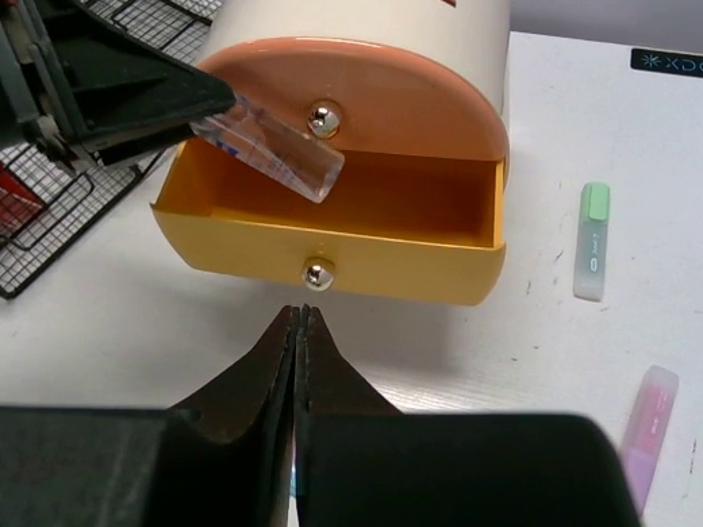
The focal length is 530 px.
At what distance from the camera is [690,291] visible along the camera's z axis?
47.0 centimetres

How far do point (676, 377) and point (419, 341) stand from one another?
204 mm

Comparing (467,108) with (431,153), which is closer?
(467,108)

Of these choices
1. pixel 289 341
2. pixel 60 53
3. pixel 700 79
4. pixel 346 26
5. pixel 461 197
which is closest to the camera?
pixel 289 341

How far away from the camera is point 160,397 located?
0.46 m

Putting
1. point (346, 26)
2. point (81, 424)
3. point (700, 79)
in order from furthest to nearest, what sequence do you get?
1. point (700, 79)
2. point (346, 26)
3. point (81, 424)

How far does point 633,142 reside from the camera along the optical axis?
21.47 inches

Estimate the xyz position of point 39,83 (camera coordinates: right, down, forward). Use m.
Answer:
(-0.143, -0.083, 0.233)

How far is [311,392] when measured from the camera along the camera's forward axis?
0.283 ft

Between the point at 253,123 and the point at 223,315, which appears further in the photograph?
the point at 223,315

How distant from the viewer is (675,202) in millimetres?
510

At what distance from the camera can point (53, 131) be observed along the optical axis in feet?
0.77

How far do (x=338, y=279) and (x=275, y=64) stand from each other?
144mm

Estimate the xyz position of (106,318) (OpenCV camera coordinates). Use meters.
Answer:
(-0.235, 0.052, 0.493)

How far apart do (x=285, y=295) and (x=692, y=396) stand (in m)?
0.34

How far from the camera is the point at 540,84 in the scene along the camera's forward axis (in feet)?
1.93

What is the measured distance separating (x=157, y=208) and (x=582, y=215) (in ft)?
1.25

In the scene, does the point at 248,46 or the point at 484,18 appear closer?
the point at 248,46

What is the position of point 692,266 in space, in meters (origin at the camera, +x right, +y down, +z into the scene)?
(0.301, 0.003, 0.479)

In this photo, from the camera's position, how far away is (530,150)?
549 millimetres

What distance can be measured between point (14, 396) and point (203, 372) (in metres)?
0.18

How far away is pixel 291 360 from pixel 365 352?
0.36 meters

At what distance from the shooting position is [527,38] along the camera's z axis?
621mm
